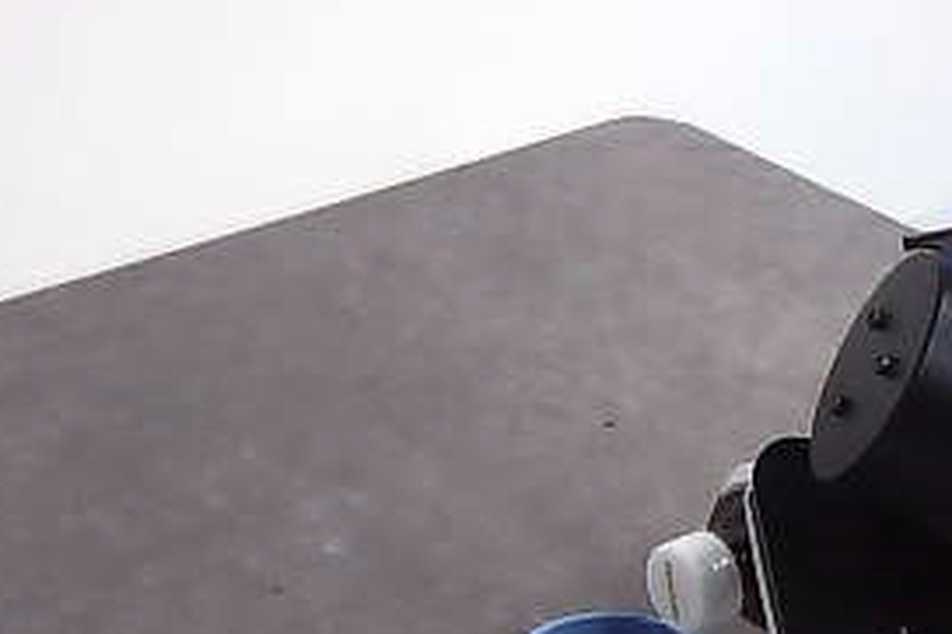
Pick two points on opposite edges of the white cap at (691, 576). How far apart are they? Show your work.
Physical size ≈ 3.1 cm
Edges: (676, 541), (713, 624)
Apparent size = √((713 - 676)² + (624 - 541)²) = 91 px
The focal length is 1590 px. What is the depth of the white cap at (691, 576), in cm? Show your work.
Distance = focal length · physical size / apparent size = 1590 · 3.1 / 91 = 54.2 cm
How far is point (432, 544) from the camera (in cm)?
77.0
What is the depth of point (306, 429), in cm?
83.5
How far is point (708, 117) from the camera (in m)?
1.355
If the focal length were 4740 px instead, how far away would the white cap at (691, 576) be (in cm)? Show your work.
Distance = focal length · physical size / apparent size = 4740 · 3.1 / 91 = 161.5 cm
